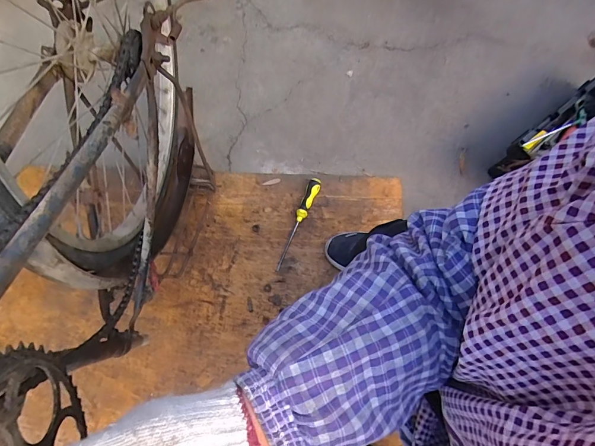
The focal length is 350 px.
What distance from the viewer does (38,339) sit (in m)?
0.802

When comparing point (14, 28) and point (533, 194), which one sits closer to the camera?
point (533, 194)

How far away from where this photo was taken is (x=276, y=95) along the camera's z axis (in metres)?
0.980

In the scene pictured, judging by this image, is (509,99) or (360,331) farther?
(509,99)

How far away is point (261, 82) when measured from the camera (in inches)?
38.76

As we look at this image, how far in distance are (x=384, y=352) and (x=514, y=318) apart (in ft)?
0.287

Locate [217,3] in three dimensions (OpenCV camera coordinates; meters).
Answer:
(-0.239, -0.654, 1.040)

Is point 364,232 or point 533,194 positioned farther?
point 364,232

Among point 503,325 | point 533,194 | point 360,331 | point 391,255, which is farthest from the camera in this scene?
point 391,255

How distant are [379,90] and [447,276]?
87.6 centimetres

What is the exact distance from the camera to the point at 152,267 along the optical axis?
63.4 centimetres

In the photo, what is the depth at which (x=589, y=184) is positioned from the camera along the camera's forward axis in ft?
0.541

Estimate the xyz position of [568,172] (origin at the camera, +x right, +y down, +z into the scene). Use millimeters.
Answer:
(156, -29, 200)

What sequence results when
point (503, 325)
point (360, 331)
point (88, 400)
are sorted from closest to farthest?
point (503, 325) < point (360, 331) < point (88, 400)

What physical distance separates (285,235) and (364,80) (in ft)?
1.714

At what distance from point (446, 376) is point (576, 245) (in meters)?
0.173

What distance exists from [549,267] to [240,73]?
0.984 metres

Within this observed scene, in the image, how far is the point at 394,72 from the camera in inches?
40.56

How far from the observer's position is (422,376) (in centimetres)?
26.0

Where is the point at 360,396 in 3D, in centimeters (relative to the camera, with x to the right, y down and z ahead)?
(4.4, 12.0, 24.1)

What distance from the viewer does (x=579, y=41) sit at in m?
1.097

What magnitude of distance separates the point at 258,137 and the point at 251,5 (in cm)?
43.8

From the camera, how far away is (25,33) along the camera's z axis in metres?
1.033
